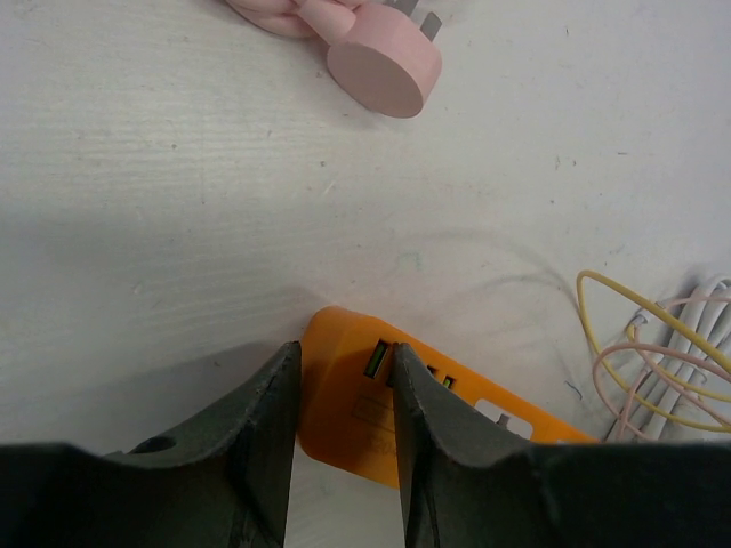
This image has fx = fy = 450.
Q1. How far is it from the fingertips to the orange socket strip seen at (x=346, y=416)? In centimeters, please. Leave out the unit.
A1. 2.1

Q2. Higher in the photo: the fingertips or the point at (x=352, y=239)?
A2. the point at (x=352, y=239)

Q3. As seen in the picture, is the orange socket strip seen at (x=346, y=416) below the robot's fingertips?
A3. yes

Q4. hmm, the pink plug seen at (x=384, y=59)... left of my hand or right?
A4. right

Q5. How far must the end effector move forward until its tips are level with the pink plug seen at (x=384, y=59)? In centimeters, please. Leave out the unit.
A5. 5.8

